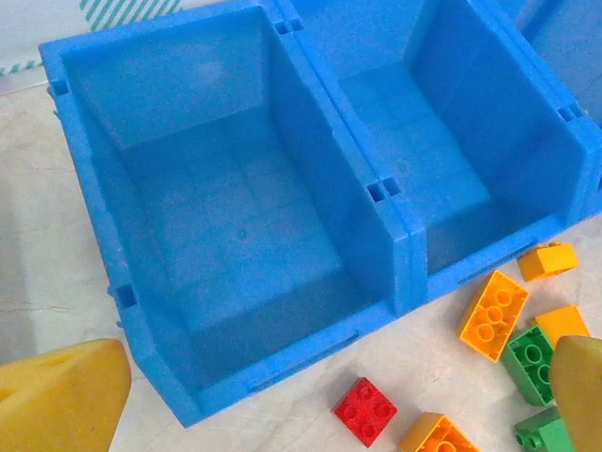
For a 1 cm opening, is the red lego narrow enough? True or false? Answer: false
